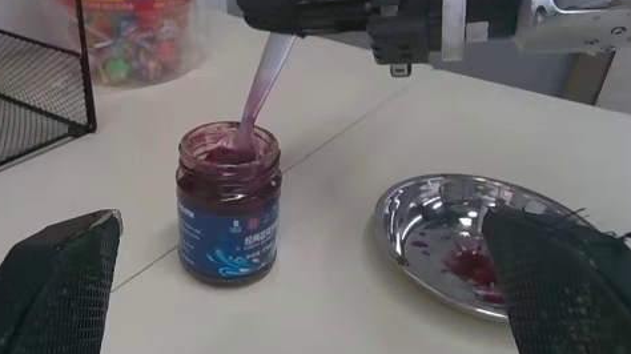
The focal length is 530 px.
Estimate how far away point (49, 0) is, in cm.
52.4
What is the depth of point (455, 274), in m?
0.312
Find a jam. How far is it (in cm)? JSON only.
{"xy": [228, 201], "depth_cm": 26.8}
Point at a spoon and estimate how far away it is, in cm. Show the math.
Position in the image: (262, 92)
Endpoints: (242, 155), (282, 35)
Span in the image = √((282 - 242)² + (155 - 35)²) = 126 px
Actual span ≈ 6.7 cm
Depth = focal length × actual span / span in the image = 530 × 6.7 / 126 = 28.2 cm
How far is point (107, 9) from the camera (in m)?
0.500
